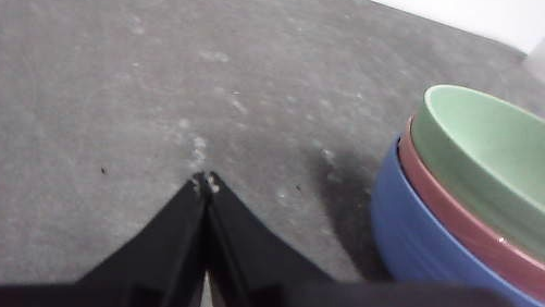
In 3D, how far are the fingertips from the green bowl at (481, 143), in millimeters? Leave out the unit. 296
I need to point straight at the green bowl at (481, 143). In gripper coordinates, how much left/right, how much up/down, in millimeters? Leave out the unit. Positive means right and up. (197, -88)
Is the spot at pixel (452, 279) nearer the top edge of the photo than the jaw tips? No
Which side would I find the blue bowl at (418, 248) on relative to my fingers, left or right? right
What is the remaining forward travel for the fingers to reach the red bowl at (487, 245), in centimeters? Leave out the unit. 8.3
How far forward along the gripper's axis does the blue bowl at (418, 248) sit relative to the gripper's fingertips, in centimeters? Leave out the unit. 10.9
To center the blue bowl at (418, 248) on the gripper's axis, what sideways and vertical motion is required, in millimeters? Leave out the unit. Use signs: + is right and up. (116, -105)
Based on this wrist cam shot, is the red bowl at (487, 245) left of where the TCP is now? No
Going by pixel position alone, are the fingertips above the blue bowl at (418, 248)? Yes
